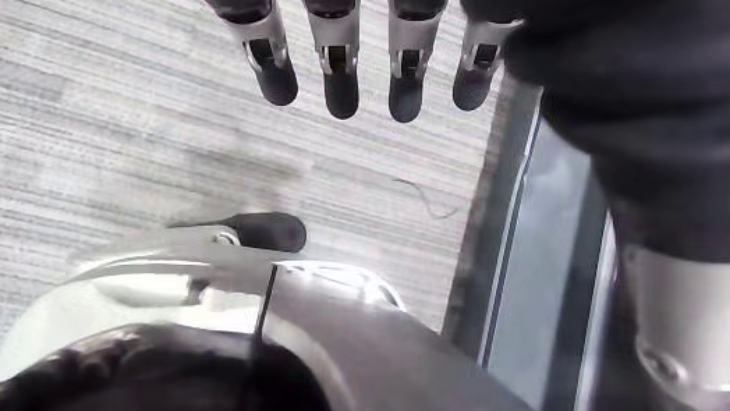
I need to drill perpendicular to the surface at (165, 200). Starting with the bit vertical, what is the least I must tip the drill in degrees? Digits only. 0
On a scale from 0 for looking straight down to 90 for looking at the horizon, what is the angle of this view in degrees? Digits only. 13
